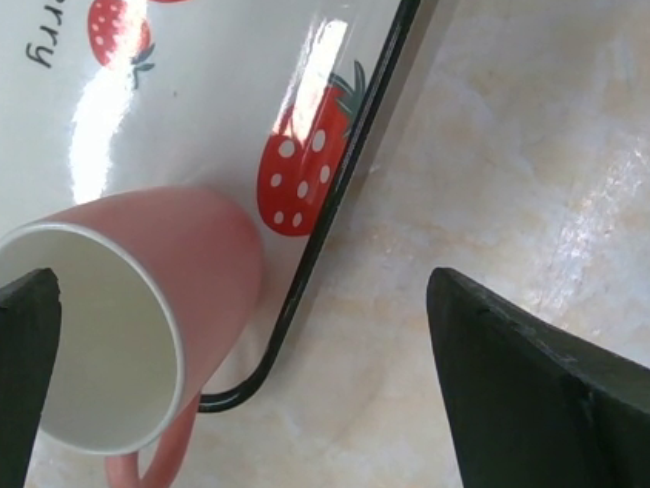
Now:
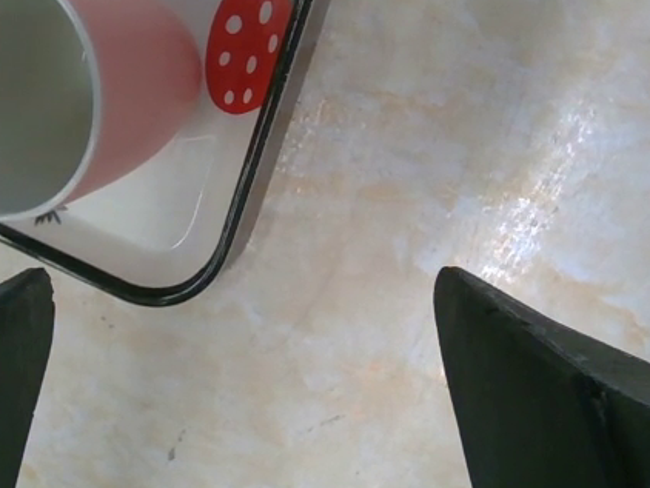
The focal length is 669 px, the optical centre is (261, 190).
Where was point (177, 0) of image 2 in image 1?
[231, 125]
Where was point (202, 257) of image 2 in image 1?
[249, 367]
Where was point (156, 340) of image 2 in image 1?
[195, 438]
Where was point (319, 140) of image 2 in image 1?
[366, 266]
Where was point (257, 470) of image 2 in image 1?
out of view
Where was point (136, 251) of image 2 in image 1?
hidden
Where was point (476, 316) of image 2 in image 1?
on the gripper
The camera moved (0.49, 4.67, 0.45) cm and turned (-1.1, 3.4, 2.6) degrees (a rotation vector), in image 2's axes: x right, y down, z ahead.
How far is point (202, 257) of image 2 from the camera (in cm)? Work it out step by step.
In image 1: (249, 367)
Lens distortion: small
With the camera's turn undone = (249, 367) rotated by (1.1, -3.4, -2.6) degrees = (217, 355)
Disparity in y = 355 - 257 = 98 px
Pixels from centre = 355 - 190 = 165 px
Depth = (focal length × move down - pixels from centre × move ahead) / disparity = (669 × 4.67 - 165 × 0.45) / 98 = (3124.23 - 74.25) / 98 = 3049.98 / 98 = 31.1 cm
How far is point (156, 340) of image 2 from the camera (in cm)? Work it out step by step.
In image 1: (195, 438)
Lens distortion: small
With the camera's turn undone = (195, 438) rotated by (1.1, -3.4, -2.6) degrees = (166, 429)
Disparity in y = 429 - 340 = 89 px
Pixels from centre = 429 - 190 = 239 px
Depth = (focal length × move down - pixels from centre × move ahead) / disparity = (669 × 4.67 - 239 × 0.45) / 89 = (3124.23 - 107.55) / 89 = 3016.68 / 89 = 33.9 cm
